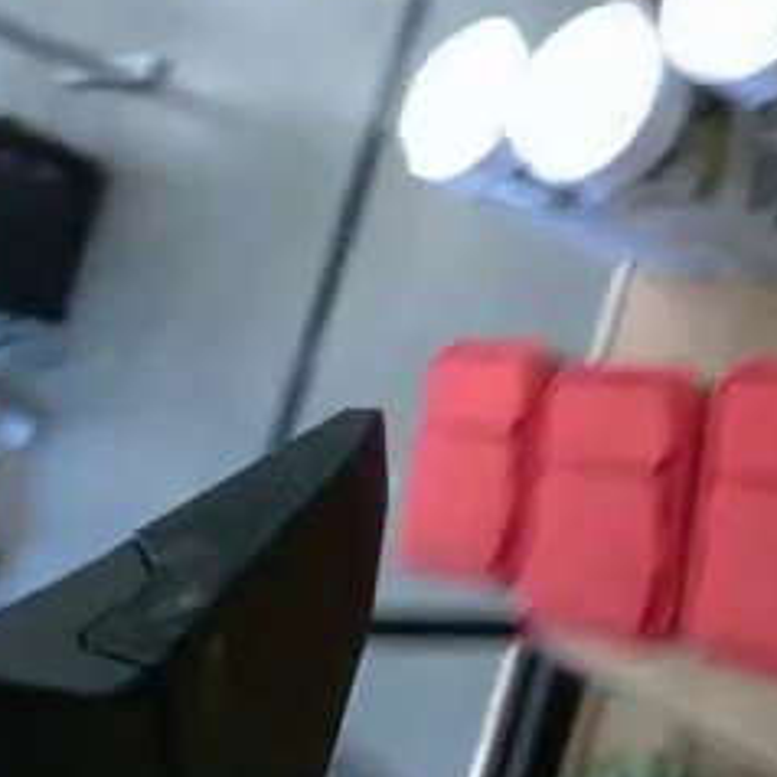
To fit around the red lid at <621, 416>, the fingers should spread 1 inch.
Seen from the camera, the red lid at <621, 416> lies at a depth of 10 inches.
